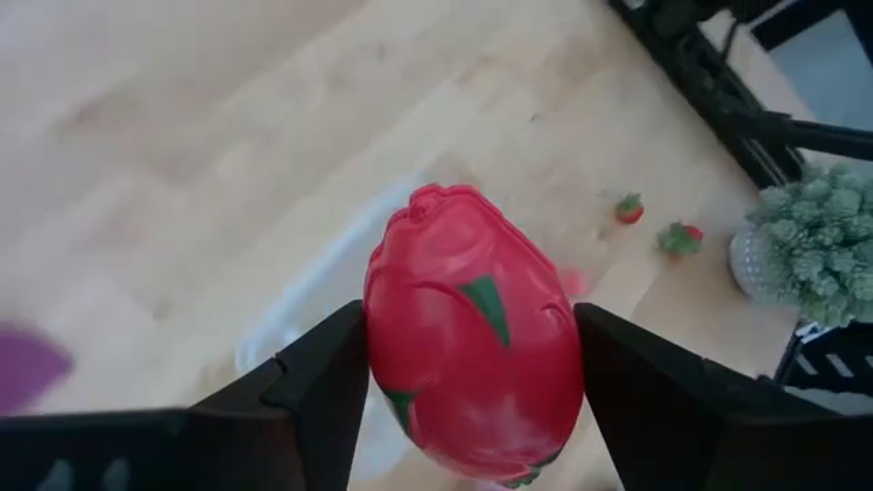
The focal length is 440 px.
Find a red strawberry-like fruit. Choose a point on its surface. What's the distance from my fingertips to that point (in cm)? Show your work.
Where the fingertips would meet: pixel (481, 327), depth ~ 11.0 cm
Red strawberry-like fruit: pixel (679, 239), depth ~ 45.3 cm
Ahead = object depth - fingertip depth = 45.3 - 11.0 = 34.3 cm
Right of the fingertips ~ 23.7 cm
Down from the fingertips ~ -3.0 cm
Total distance = sqrt(ahead**2 + right**2 + down**2) = sqrt(34.3**2 + 23.7**2 + (-3.0)**2) = 41.8 cm
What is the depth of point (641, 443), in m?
0.078
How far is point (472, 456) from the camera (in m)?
0.088
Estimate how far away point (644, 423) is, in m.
0.077
